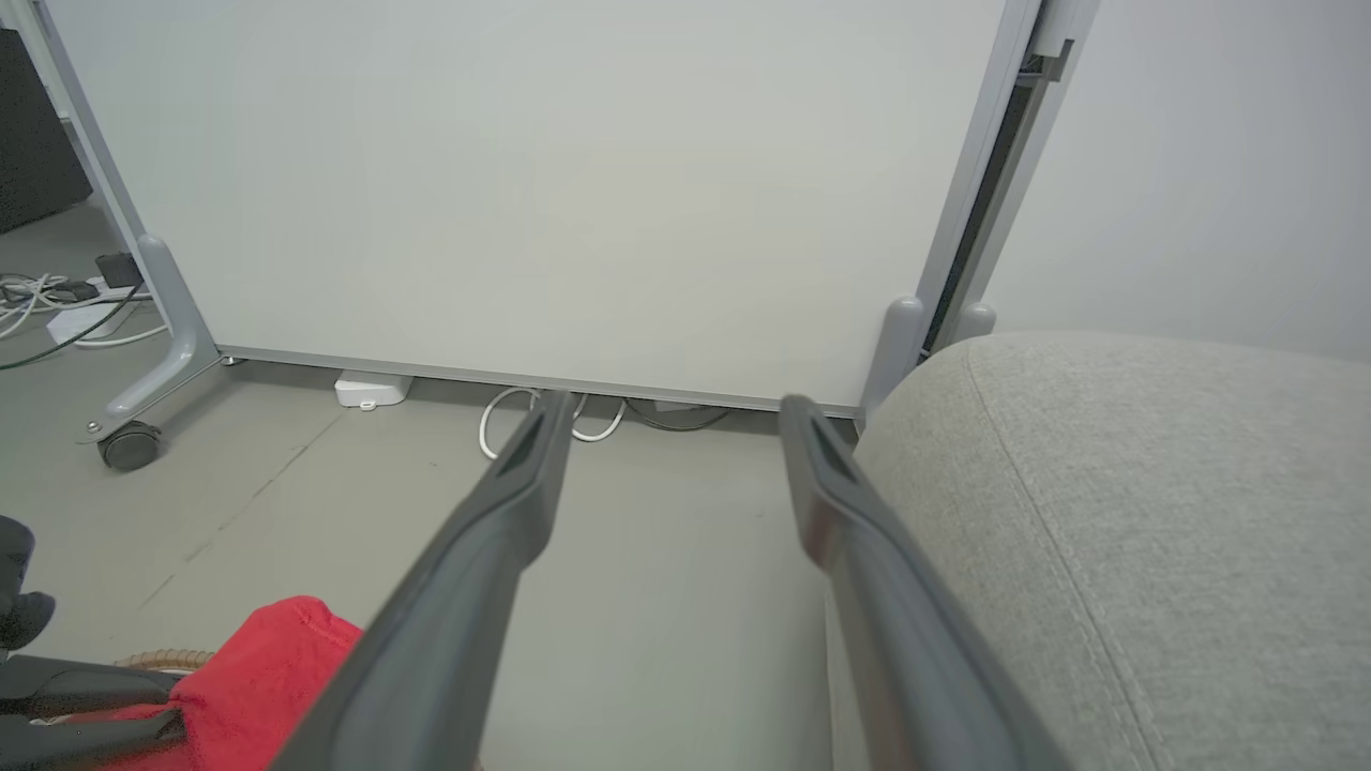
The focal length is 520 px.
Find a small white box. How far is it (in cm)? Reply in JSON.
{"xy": [368, 389], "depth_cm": 75.3}
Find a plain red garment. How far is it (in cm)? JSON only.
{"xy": [244, 699], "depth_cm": 20.8}
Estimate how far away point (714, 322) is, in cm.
63.7
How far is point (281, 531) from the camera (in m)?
0.578
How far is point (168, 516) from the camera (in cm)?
58.5
